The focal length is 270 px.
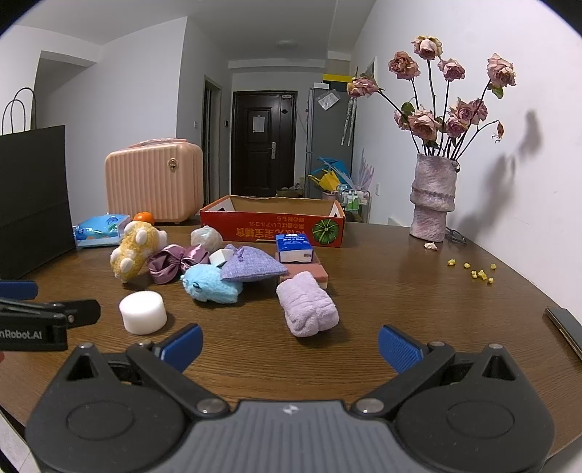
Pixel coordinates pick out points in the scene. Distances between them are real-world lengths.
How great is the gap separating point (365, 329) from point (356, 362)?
0.064 m

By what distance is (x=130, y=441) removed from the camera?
0.038 metres

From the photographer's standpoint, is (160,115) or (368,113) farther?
(160,115)

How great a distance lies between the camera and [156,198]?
690 mm

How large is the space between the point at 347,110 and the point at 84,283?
10.476 ft

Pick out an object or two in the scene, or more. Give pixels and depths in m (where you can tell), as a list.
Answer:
- lilac pouch (251, 267): 0.374 m
- open red cardboard box (273, 219): 0.582 m
- rolled lilac towel (307, 304): 0.287 m
- phone (565, 327)
- yellow plush (135, 251): 0.378 m
- white foam cylinder (143, 312): 0.281 m

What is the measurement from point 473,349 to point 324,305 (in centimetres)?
20.8

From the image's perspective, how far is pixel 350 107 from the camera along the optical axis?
2.747 metres

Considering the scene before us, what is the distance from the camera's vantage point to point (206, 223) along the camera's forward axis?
0.595 metres

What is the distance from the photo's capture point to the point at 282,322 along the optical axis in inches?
13.13

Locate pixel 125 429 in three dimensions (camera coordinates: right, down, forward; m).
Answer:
(-0.035, 0.035, 0.041)

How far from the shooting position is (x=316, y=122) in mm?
2865

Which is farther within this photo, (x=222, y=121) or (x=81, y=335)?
(x=222, y=121)

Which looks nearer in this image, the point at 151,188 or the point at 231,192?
the point at 151,188

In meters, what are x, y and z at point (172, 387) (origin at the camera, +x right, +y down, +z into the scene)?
(-0.032, 0.033, 0.061)

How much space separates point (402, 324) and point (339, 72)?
3972mm

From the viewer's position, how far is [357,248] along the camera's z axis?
0.600m

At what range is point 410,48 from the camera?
3.529ft
